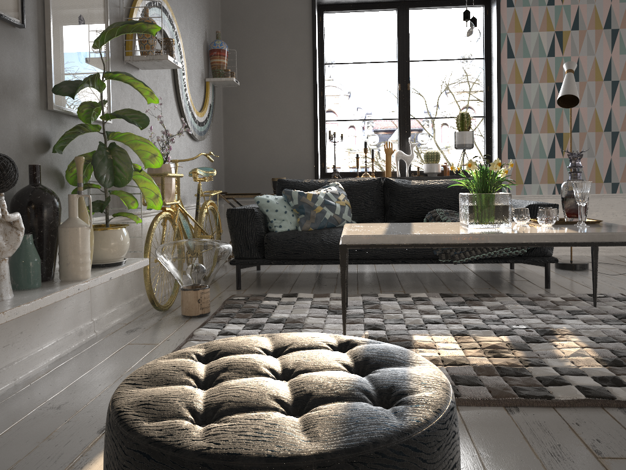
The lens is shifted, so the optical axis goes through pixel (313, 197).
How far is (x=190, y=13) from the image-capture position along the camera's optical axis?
4.49 m

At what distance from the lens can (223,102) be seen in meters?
5.50

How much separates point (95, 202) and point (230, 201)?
313 cm

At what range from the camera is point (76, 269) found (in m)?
2.06

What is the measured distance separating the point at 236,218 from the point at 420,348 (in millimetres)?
1868

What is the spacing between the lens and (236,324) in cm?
286

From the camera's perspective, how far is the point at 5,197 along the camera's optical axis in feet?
6.82

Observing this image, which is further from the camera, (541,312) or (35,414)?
(541,312)

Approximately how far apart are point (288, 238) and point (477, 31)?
1834 mm

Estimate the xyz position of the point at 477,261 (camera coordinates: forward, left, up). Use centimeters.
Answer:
(369, -112, -43)

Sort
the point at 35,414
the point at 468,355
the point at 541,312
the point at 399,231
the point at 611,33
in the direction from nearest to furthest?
the point at 35,414 → the point at 468,355 → the point at 399,231 → the point at 541,312 → the point at 611,33

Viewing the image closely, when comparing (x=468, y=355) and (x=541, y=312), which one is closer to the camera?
(x=468, y=355)

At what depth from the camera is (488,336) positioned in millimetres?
2546

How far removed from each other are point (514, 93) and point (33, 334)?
4640 millimetres

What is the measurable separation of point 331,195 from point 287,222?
0.41m

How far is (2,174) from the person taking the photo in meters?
1.74

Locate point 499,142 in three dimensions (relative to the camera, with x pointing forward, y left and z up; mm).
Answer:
(5269, -1813, 536)

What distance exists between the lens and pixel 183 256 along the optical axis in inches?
114

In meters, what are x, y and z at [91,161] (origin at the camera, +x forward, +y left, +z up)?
(2.32, 0.95, 0.15)

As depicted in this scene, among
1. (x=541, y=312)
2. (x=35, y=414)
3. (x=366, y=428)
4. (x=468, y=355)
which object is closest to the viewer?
(x=366, y=428)

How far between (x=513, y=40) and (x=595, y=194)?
169 centimetres

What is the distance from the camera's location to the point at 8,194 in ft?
6.87

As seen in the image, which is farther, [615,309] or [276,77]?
[276,77]
